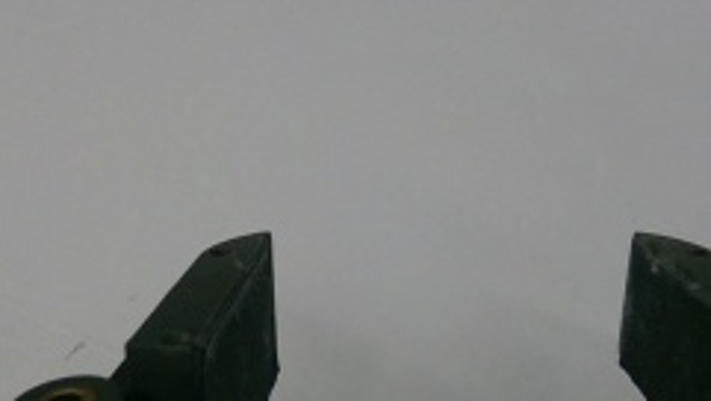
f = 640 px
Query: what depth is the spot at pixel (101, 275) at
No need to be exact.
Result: 18 cm
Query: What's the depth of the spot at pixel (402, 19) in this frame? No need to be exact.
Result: 26 cm
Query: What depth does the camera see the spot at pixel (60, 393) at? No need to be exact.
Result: 7 cm
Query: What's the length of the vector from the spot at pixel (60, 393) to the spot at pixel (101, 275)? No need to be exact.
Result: 12 cm
